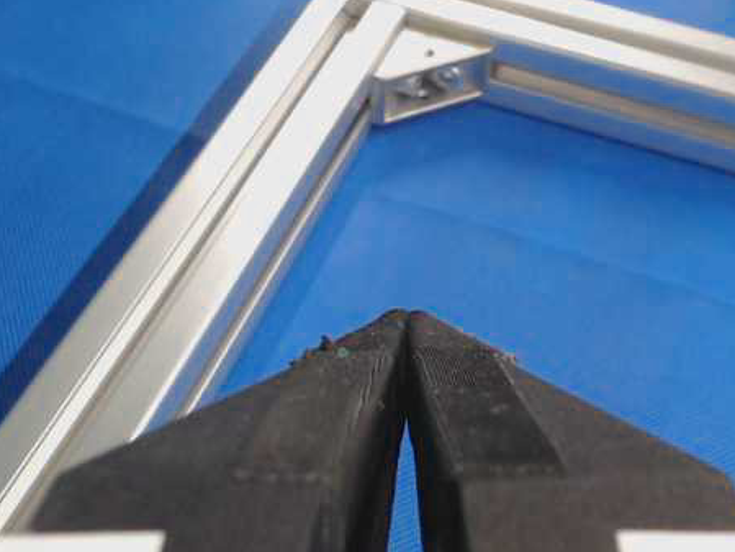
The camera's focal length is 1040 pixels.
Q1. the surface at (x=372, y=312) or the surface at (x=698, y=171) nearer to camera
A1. The surface at (x=372, y=312).

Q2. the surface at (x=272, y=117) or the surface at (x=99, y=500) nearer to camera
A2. The surface at (x=99, y=500).

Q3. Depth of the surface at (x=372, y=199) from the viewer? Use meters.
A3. 0.317 meters.

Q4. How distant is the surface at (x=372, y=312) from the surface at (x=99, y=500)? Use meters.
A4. 0.212 meters.

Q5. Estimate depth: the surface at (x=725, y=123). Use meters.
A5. 0.327 meters.

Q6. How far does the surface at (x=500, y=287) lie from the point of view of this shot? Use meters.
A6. 0.296 meters.

